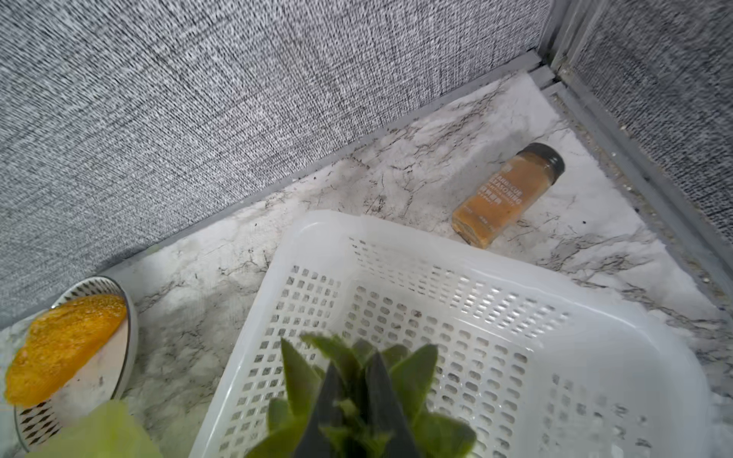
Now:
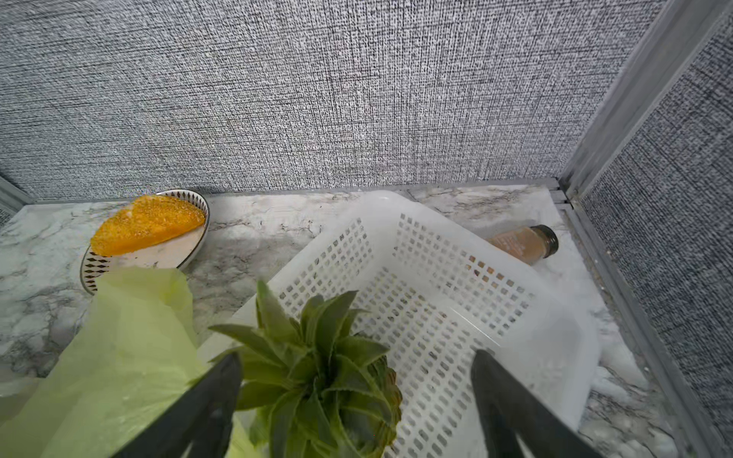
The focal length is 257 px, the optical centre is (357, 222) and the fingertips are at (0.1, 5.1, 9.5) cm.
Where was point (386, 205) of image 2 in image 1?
[324, 232]
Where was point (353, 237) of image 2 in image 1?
[303, 280]
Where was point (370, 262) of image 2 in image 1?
[339, 290]
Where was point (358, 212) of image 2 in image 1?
[294, 249]
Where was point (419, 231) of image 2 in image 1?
[380, 251]
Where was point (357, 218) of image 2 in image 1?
[294, 264]
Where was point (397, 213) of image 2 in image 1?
[344, 237]
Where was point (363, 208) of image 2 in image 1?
[299, 242]
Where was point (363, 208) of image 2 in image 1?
[298, 241]
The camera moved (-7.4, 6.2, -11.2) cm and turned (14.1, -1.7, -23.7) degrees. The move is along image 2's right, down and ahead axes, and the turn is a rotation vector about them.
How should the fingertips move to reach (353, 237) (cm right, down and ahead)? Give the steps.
In image 1: (303, 280)
Lens distortion: small
Corrected for the turn = (303, 280) rotated by (-14.1, 1.7, 23.7) degrees = (273, 321)
Shift in y = 321 − 237 = 84 px
Pixels from centre = 321 − 222 = 99 px
Depth = (focal length × move down − pixels from centre × move ahead) / shift = (257 × 6.2 − 99 × (-11.2)) / 84 = (1593.4 − (-1108.8)) / 84 = 2702.2 / 84 = 32.2 cm
Right of the camera = (x − centre x) × depth / focal length = (353 − 357) × 32.2 / 257 = -0.5 cm
Down from the camera = (y − centre y) × depth / focal length = (237 − 222) × 32.2 / 257 = 1.9 cm
From the fingertips = (right, down, depth) − fingertips = (-0.5, 1.9, 32.2) − (0.1, 5.1, 9.5) = (-0.6, -3.2, 22.7) cm
Would the fingertips close on that exact spot? no
